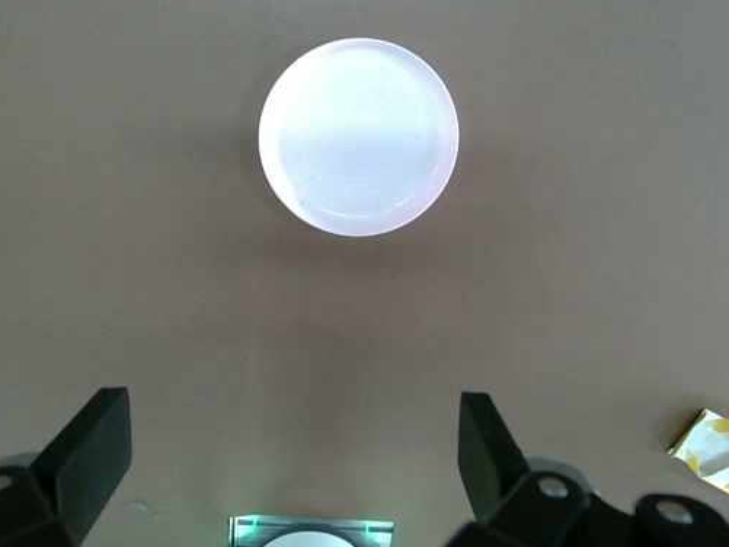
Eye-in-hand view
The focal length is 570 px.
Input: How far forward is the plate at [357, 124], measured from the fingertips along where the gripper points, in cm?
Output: 38 cm
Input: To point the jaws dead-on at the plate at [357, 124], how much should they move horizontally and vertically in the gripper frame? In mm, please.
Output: Right 33 mm, up 88 mm
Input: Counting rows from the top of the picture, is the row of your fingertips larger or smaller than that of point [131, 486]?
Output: Smaller
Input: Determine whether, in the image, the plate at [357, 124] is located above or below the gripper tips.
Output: Above
